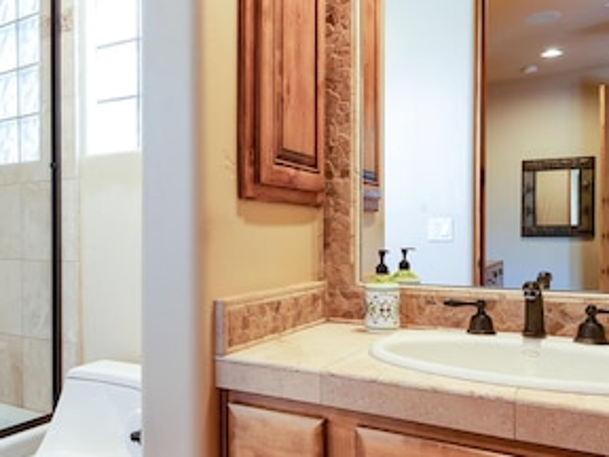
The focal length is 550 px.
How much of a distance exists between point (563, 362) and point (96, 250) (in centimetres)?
155

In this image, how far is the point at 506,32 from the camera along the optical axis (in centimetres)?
151

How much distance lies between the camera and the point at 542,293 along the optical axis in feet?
4.50

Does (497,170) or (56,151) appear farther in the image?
(56,151)

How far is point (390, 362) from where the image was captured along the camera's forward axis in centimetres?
104

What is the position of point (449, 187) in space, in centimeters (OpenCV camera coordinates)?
(36, -11, 154)

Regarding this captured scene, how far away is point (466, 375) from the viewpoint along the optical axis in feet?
3.11

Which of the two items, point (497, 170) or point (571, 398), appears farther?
point (497, 170)

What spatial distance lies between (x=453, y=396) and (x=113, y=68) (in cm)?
175

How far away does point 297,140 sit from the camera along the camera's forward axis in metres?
1.31

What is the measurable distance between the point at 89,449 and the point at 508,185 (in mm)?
1466

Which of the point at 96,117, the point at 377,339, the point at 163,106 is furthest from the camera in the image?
the point at 96,117

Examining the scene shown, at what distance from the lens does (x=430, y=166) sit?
5.13ft

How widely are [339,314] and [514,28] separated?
0.83 metres

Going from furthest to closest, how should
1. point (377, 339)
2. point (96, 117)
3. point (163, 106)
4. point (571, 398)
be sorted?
point (96, 117)
point (377, 339)
point (163, 106)
point (571, 398)

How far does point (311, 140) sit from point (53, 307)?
140 cm

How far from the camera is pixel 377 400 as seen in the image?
0.94 meters

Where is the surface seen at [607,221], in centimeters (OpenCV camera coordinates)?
(65, -1, 138)

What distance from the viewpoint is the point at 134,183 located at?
197cm

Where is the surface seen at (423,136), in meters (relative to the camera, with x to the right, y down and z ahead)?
(0.30, -0.24, 1.57)

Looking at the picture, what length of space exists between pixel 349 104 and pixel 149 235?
71 centimetres

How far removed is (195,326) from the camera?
3.34 ft

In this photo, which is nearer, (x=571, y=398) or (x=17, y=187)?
(x=571, y=398)
